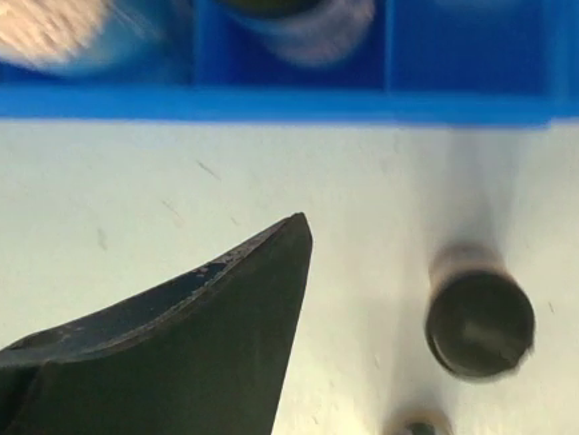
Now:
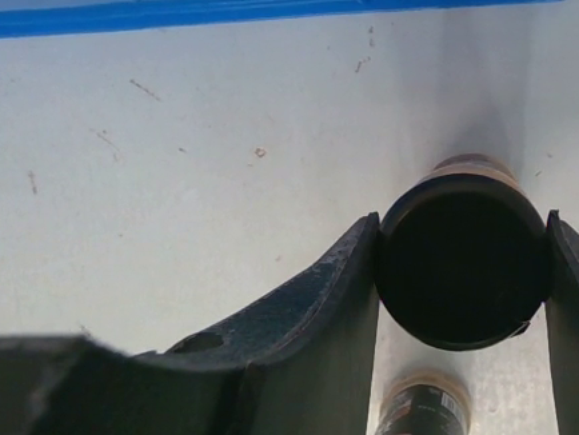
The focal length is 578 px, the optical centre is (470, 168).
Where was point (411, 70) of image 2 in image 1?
[425, 171]
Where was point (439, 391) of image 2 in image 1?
[432, 428]
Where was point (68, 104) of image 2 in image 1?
[141, 177]
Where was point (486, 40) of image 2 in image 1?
[484, 153]
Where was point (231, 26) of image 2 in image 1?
[285, 125]
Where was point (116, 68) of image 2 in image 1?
[186, 151]
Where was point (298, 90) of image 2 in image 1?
[334, 180]
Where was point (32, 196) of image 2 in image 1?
[99, 250]
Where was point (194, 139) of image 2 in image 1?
[245, 212]
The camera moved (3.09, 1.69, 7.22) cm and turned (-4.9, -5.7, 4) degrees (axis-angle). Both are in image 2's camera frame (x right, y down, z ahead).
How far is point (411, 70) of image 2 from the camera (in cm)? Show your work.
Match in image 1: (425, 171)
Lens distortion: small
With the camera's turn undone = (425, 171) rotated by (4.9, 5.7, -4) degrees = (481, 123)
Disparity in x = 481 - 411 = 70 px
Pixels from centre = 481 - 470 = 11 px
Depth = (focal length × move right - pixels from centre × move ahead) / disparity = (578 × 3.09 - 11 × 7.22) / 70 = (1786.02 - 79.42) / 70 = 1706.6 / 70 = 24.4 cm
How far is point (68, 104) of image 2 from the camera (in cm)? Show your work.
Match in image 1: (141, 177)
Lens distortion: small
With the camera's turn undone = (141, 177) rotated by (4.9, 5.7, -4) degrees = (213, 148)
Disparity in x = 213 - 68 = 145 px
Pixels from centre = 213 - 470 = -257 px
Depth = (focal length × move right - pixels from centre × move ahead) / disparity = (578 × 3.09 - (-257) × 7.22) / 145 = (1786.02 - (-1855.54)) / 145 = 3641.56 / 145 = 25.1 cm
